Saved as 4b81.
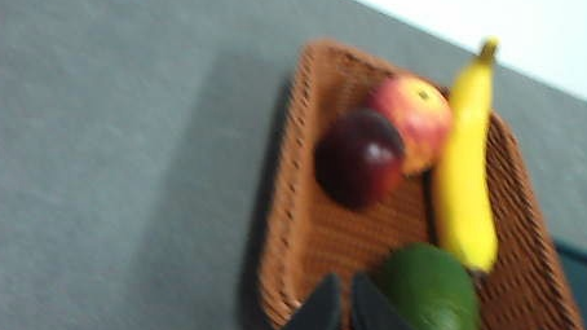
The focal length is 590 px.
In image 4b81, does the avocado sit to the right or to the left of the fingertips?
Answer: right
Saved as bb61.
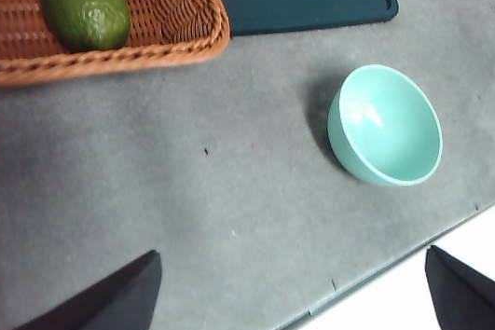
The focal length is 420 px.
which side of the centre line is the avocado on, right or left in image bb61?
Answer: left
